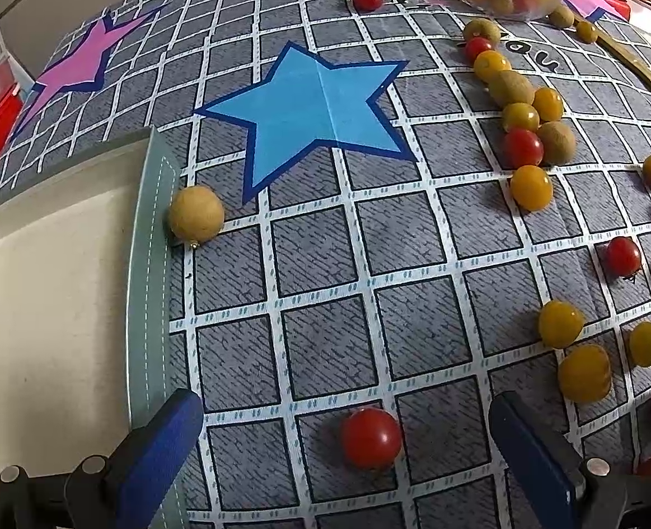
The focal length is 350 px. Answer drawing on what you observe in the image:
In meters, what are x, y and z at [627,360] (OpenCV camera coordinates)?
(0.144, 0.043, 0.113)

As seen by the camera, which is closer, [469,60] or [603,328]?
[603,328]

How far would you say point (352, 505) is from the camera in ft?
0.358

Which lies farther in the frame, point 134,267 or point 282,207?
point 282,207

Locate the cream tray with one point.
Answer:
(44,296)

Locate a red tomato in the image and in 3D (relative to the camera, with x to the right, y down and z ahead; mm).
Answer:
(371, 438), at (15, 58, 104)

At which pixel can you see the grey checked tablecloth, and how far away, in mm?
(329, 302), 140 mm

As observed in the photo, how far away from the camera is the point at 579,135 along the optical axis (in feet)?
0.528

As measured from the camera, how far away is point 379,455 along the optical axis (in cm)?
10.3

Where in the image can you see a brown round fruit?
(196,215)

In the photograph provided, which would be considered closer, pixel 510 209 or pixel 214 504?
pixel 214 504

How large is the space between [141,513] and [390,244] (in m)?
0.133

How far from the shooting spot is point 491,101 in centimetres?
17.4

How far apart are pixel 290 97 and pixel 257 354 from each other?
146 millimetres

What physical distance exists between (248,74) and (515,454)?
0.245m

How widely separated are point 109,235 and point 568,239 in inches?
9.43

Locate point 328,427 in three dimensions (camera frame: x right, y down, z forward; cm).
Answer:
(0.1, 6.2, 12.2)

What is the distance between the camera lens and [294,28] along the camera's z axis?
0.221 meters

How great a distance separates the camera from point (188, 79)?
211 mm

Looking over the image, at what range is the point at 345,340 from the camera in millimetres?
134

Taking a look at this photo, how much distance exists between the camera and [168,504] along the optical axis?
0.101m
